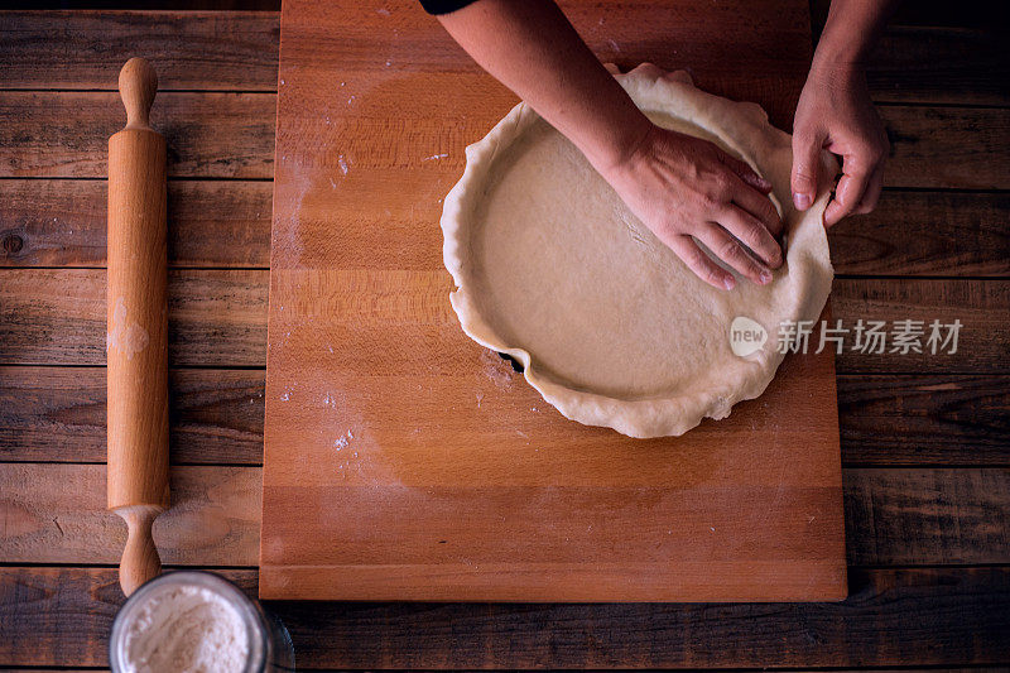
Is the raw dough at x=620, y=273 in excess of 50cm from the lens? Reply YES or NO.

YES

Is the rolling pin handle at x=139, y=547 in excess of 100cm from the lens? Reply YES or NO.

NO

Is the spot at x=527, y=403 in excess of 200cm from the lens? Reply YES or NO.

NO

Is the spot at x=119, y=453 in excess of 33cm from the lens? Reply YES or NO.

YES

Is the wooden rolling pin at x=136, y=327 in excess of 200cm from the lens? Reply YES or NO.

NO

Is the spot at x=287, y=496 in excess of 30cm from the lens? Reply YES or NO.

YES

